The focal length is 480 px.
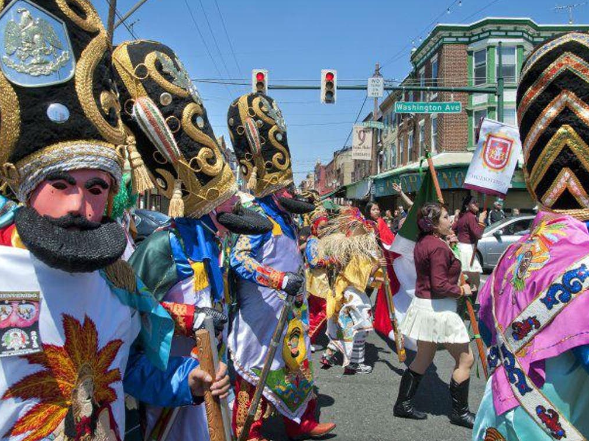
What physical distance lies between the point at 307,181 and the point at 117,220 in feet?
196

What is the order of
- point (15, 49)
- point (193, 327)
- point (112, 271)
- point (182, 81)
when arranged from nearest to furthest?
point (15, 49) → point (112, 271) → point (193, 327) → point (182, 81)

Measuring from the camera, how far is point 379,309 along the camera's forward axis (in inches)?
272

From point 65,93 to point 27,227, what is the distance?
17.2 inches

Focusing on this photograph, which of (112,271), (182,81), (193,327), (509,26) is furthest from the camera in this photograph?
(509,26)

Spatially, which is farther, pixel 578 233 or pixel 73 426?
pixel 578 233

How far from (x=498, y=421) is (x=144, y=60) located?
2.56 m

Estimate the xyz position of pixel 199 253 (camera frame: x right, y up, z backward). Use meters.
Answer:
(-0.54, -0.19, -2.77)

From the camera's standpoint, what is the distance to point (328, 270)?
6.17 meters

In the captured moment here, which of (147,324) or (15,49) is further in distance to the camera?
(147,324)

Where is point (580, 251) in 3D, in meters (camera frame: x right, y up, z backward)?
(1.19, -0.13, -2.01)

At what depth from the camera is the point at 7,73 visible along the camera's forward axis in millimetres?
1442

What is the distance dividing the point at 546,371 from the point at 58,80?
2197 mm

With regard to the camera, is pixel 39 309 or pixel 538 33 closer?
pixel 39 309

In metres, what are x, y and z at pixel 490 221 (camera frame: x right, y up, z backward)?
(6.28, -0.04, -15.45)

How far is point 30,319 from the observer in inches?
56.6

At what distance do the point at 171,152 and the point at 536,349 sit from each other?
2.04 metres

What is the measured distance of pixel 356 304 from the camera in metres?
5.84

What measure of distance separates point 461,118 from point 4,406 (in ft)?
82.4

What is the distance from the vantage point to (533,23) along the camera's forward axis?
74.5 ft

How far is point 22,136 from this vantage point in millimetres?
1452

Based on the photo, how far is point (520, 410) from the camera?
2.12m

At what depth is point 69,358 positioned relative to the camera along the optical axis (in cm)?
152
